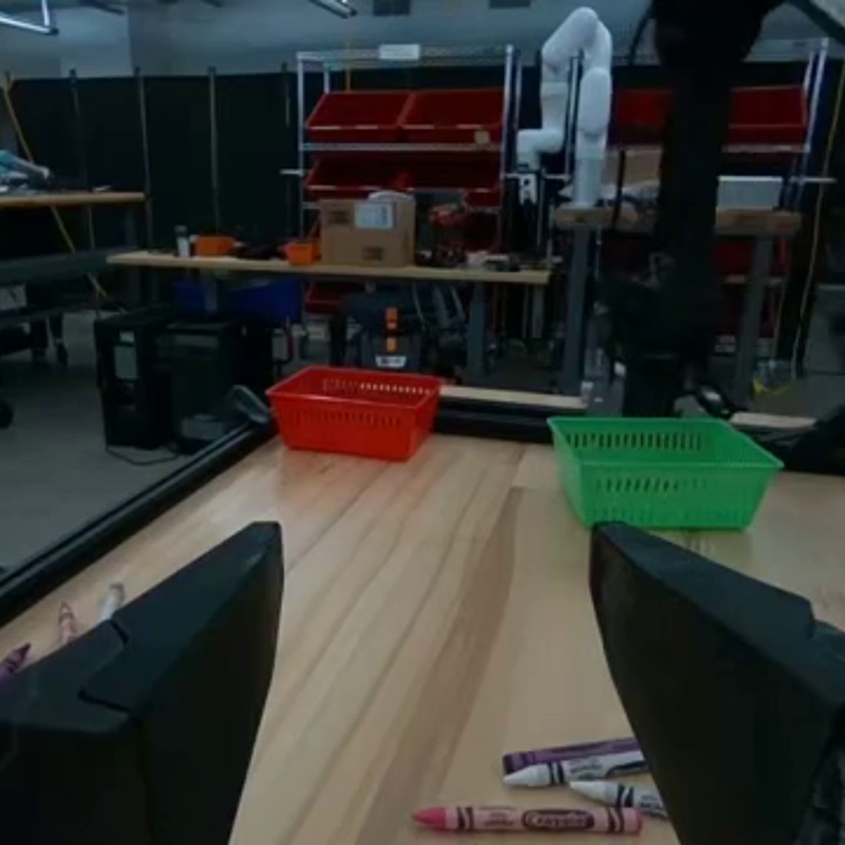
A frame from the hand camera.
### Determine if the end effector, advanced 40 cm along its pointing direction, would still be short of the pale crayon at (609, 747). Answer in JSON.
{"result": false}

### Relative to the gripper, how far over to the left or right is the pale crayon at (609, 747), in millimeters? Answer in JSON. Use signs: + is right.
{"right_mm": 95}

